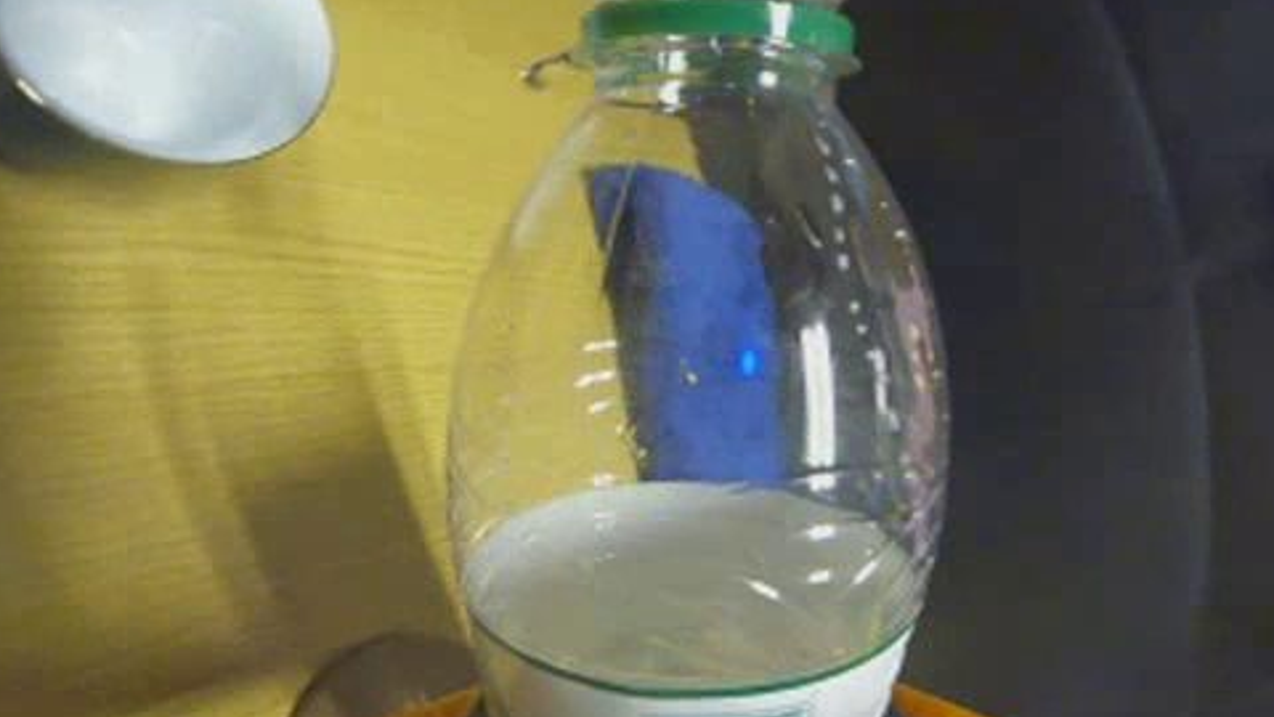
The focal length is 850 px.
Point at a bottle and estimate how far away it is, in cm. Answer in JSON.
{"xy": [696, 460], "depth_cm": 8.9}
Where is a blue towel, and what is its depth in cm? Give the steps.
Pixel: (686, 235)
Endpoints: (619, 338), (773, 310)
Apparent size = sqrt((773 - 619)^2 + (338 - 310)^2) = 157 px
True size ≈ 1.6 cm
Distance = focal length * true size / apparent size = 850 * 1.6 / 157 = 8.7 cm
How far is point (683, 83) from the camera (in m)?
0.09
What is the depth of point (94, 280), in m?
0.12
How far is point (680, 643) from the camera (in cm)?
9.3
